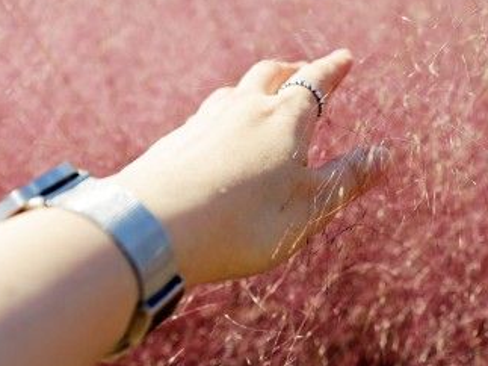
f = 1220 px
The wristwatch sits 16.9 inches from the camera.
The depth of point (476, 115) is 17.6 inches.
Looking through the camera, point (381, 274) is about 17.4 inches away.
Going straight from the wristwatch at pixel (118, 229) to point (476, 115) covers 5.3 inches.
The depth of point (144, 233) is 16.9 inches.
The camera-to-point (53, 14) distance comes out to 18.6 inches.
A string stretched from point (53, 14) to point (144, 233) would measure 3.9 inches.
